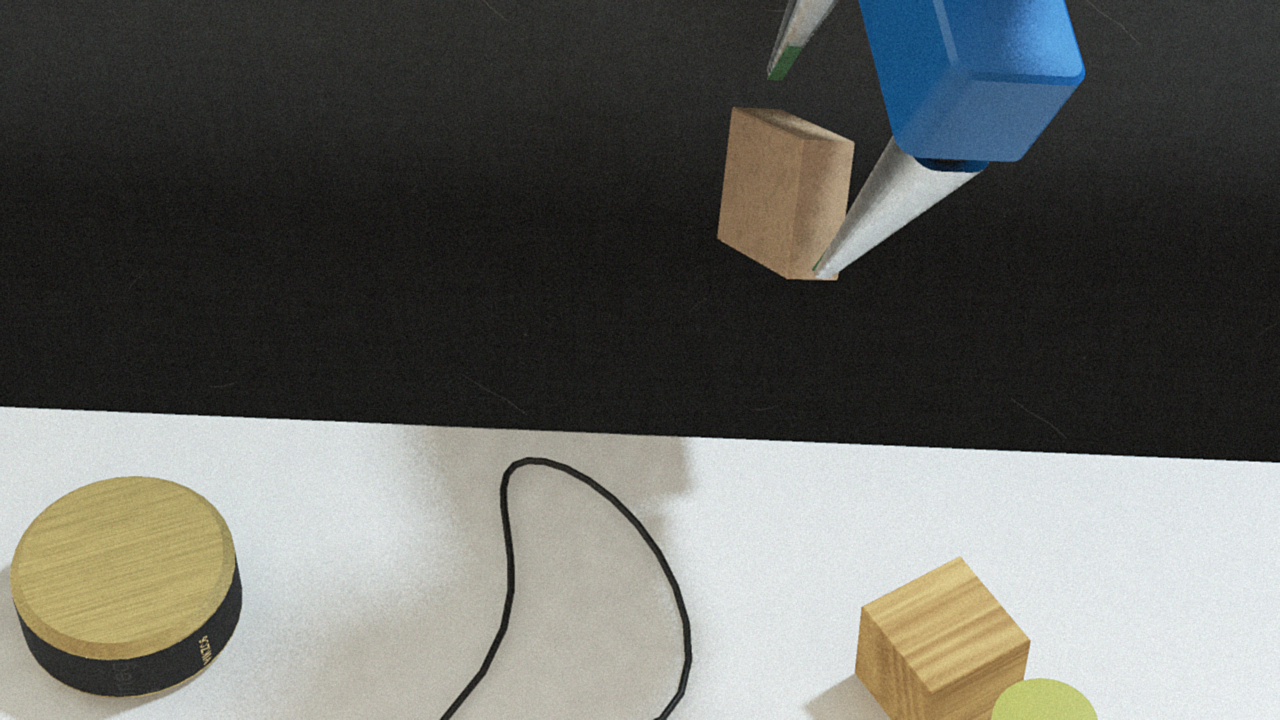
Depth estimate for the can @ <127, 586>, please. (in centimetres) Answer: Around 106.0 centimeters.
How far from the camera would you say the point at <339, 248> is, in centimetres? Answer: Around 124.5 centimeters.
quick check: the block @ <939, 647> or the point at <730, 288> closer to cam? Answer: The block @ <939, 647>.
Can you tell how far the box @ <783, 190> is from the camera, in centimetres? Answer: Around 106.4 centimeters.
